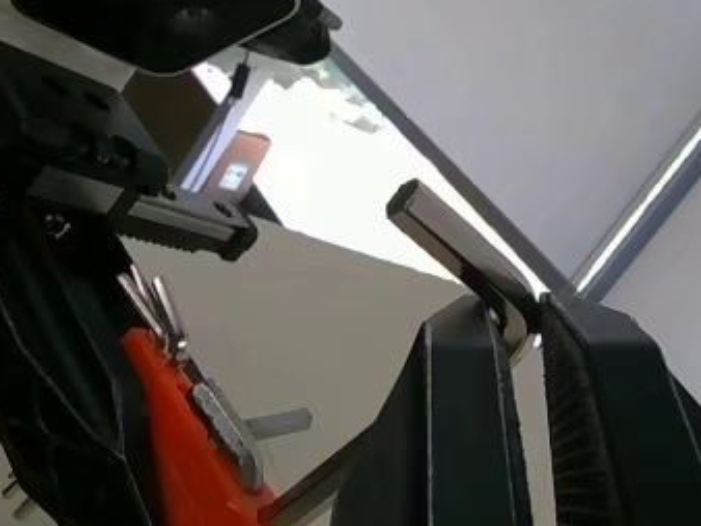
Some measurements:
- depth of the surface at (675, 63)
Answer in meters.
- Estimated at 0.933 meters.
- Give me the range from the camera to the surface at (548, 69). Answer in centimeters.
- Somewhere near 103.5 centimeters.
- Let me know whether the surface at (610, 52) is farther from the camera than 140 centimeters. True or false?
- false
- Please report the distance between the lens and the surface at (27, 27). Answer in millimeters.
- Looks like 155 millimeters.
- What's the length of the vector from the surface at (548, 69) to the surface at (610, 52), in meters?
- Roughly 0.083 meters.
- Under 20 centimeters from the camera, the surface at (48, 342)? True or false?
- true
